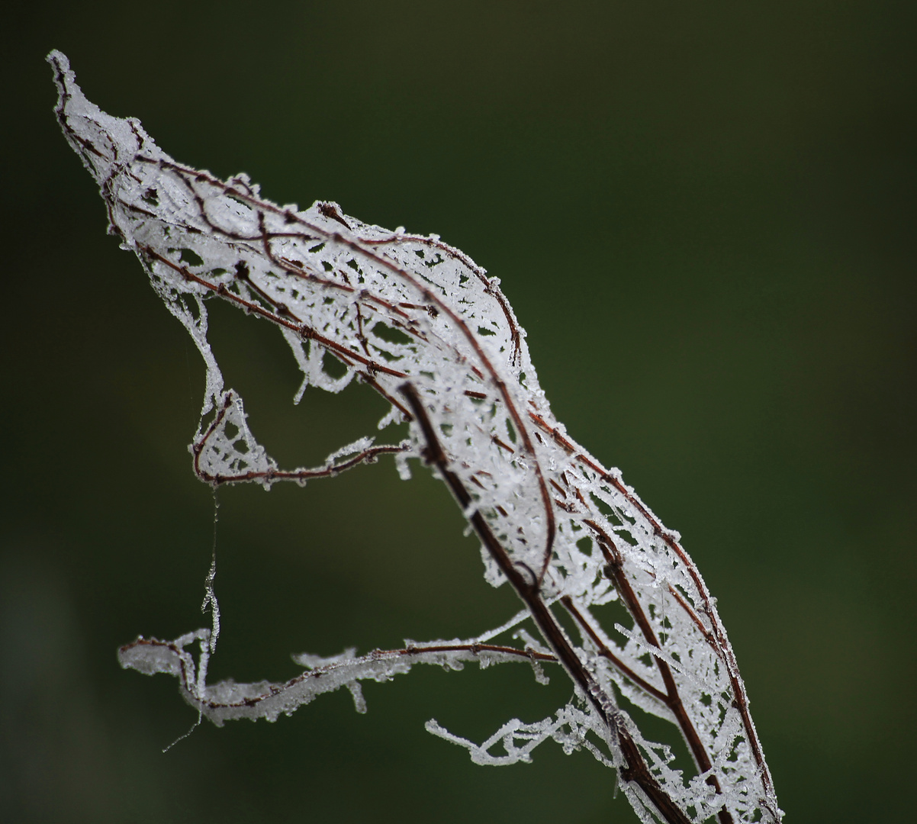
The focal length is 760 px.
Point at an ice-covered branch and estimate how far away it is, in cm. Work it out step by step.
Location: (313, 677)
Edge pixels: (126, 666), (555, 659)
Size in the image = sqrt((555 - 126)^2 + (666 - 659)^2) = 429 px
Actual size: about 4.6 cm
Distance = focal length * actual size / size in the image = 760 * 4.6 / 429 = 8.1 cm
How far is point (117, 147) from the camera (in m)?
0.069
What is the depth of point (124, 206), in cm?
6.9
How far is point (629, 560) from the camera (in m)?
0.072
